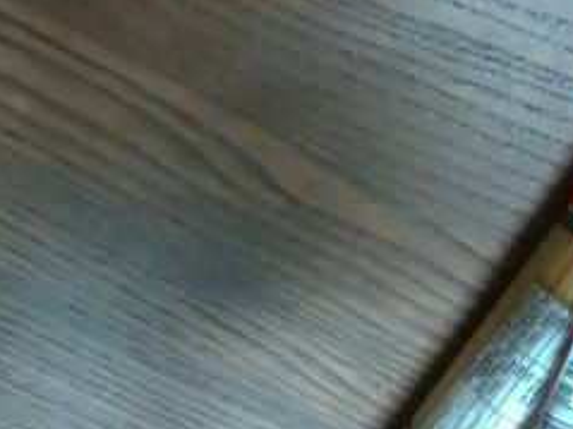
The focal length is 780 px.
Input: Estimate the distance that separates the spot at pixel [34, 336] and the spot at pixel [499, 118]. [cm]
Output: around 14.7 cm
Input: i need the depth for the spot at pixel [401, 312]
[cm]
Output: around 22.5 cm
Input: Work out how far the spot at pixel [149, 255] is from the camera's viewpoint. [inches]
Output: around 8.8 in
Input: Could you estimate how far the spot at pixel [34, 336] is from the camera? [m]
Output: around 0.231 m
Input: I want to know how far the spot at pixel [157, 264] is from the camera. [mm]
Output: around 223 mm
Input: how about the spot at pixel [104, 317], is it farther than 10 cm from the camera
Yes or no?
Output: yes
